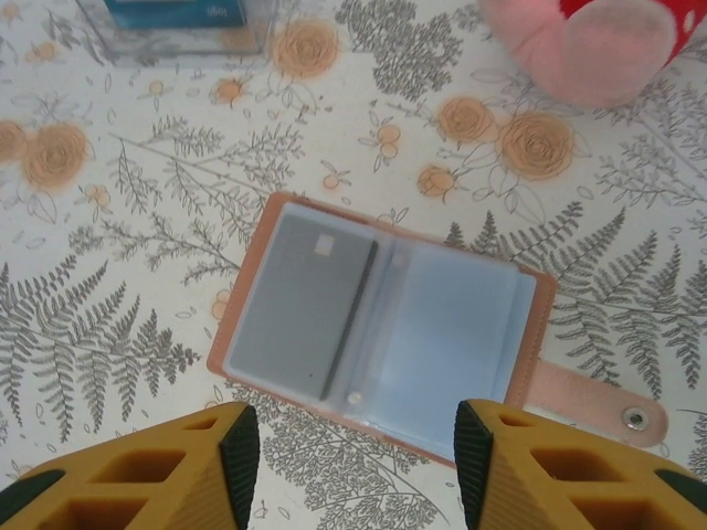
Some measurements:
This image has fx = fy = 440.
Q1. What's the distance to point x=446, y=63 from the camera position?
A) 250 millimetres
B) 376 millimetres
A1. A) 250 millimetres

Q2. please estimate depth for point x=190, y=330
A) 1549 millimetres
B) 834 millimetres
C) 449 millimetres
D) 242 millimetres
A2. D) 242 millimetres

Q3. Estimate the camera's range to point x=681, y=187.
A) 123 millimetres
B) 221 millimetres
A3. B) 221 millimetres

